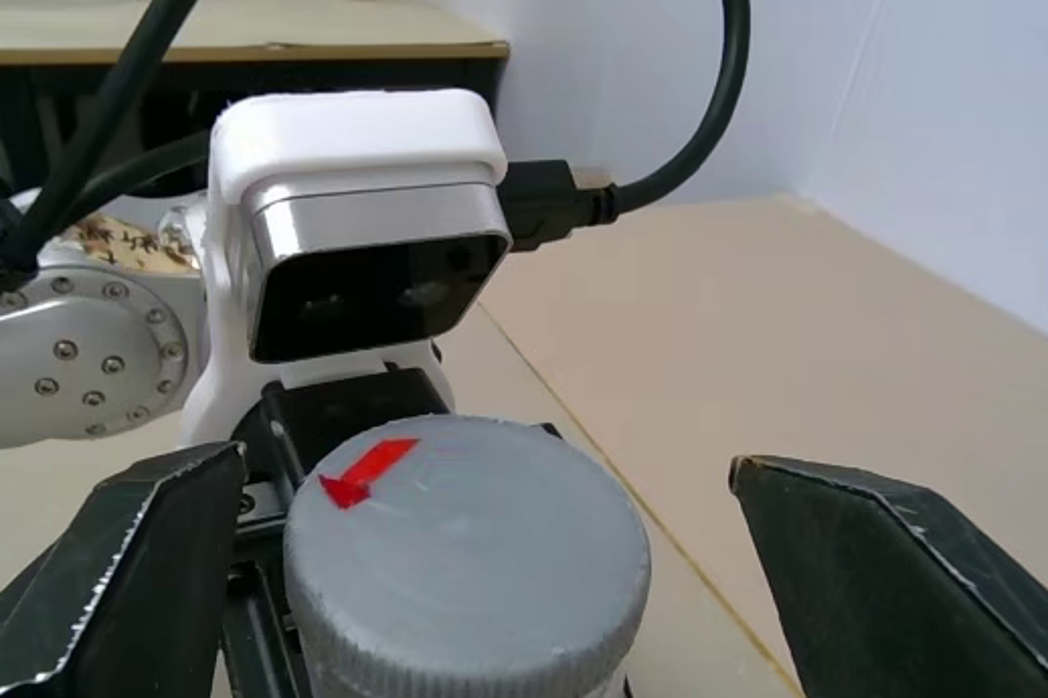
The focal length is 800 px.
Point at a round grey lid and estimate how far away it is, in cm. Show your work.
Pixel: (474, 531)
Opposite edges: (286, 570), (648, 570)
Size in pixels = 648 - 286 = 362 px
Real size ~ 4.3 cm
Depth = focal length * real size / size in pixels = 800 * 4.3 / 362 = 9.5 cm
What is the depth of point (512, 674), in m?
0.083
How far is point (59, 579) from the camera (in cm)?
6.5
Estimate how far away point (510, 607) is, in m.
0.088
